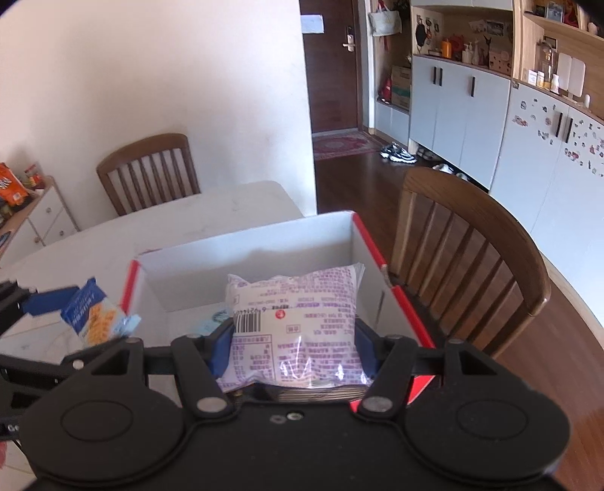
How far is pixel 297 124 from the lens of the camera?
1186mm

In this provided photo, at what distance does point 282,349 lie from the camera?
4.40 inches

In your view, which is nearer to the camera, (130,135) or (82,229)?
(130,135)

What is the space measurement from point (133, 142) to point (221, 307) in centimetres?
104.7

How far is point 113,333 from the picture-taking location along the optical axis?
0.143 m

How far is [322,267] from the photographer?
37.0 centimetres

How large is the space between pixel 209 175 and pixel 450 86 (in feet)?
5.644

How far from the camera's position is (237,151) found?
46.95 inches

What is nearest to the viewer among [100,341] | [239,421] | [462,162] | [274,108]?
[239,421]

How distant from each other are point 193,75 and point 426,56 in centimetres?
175.1

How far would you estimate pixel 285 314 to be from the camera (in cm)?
11.7

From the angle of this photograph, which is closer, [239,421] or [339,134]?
[239,421]

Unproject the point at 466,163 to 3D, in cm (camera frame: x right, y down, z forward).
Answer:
(121.0, -68.3, 165.3)

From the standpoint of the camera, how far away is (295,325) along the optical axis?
0.115 metres

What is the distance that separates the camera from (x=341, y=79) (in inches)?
97.10

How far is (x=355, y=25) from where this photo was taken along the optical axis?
6.721 feet

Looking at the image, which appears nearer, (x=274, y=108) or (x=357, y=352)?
(x=357, y=352)

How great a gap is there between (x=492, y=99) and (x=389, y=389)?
1.920 metres

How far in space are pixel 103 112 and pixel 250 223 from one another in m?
0.980

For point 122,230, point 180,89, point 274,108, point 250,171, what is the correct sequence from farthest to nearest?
1. point 250,171
2. point 274,108
3. point 180,89
4. point 122,230

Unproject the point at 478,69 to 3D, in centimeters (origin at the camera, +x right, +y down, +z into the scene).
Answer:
(114.3, -119.5, 118.6)

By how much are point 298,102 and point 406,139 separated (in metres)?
1.587

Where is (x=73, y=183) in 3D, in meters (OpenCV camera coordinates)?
(-1.064, -0.361, 0.986)
